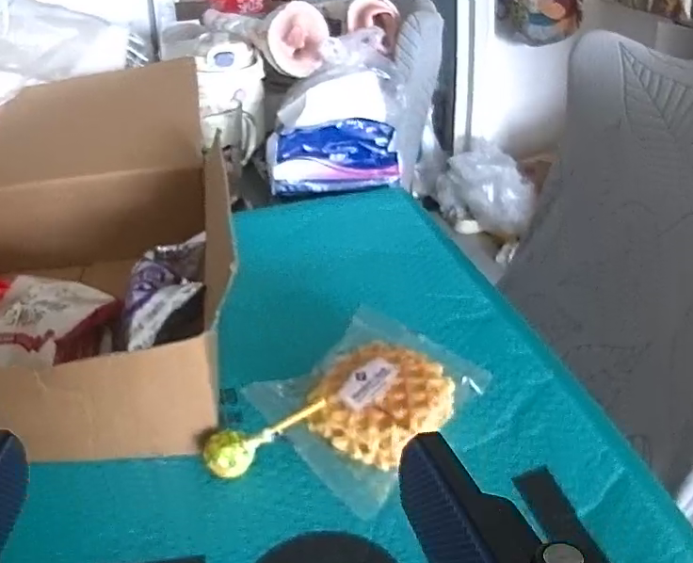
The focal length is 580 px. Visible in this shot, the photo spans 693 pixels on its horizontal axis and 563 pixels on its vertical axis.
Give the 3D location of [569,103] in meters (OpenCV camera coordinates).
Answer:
(0.272, -0.204, 0.631)

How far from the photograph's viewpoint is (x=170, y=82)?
1.923 feet

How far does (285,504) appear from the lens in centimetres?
29.6

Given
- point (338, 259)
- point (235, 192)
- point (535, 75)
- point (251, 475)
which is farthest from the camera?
point (535, 75)

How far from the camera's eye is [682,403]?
0.453 metres

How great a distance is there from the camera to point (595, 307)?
0.574m

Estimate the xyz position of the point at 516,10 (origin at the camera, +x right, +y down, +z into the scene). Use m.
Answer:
(0.648, -0.939, 1.851)

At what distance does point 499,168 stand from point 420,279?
163.2cm

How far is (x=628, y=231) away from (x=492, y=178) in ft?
4.833

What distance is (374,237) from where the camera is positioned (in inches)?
21.12

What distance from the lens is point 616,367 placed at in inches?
20.87

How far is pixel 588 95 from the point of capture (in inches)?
23.72

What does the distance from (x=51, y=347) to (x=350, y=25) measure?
559mm

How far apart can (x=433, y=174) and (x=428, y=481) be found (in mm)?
2200

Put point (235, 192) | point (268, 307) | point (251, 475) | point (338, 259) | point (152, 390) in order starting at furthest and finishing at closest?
1. point (235, 192)
2. point (338, 259)
3. point (268, 307)
4. point (251, 475)
5. point (152, 390)

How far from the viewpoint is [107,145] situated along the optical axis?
0.484 metres

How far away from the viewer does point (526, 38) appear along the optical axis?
6.302ft

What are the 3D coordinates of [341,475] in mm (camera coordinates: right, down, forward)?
(0, 106, 306)

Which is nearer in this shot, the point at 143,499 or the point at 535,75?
the point at 143,499

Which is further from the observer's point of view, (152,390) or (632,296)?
(632,296)

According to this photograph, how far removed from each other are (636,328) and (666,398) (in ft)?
0.261

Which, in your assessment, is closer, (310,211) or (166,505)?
(166,505)

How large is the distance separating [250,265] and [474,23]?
1785 millimetres
